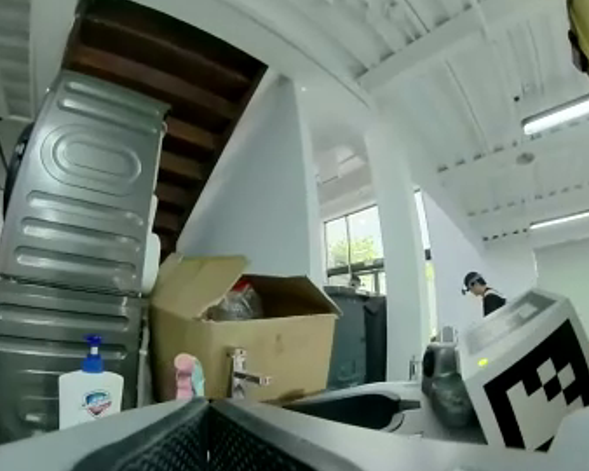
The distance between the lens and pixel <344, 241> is 4.76 meters.
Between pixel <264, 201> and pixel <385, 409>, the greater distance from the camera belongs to pixel <264, 201>.
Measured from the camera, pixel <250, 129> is 1.97 meters away.
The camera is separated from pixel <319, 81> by 1.76 meters.
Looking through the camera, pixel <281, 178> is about 1.61 meters away.
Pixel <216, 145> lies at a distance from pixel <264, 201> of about 0.66 meters.
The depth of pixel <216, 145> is 1.94 meters.
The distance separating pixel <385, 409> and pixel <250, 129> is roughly 2.06 meters.
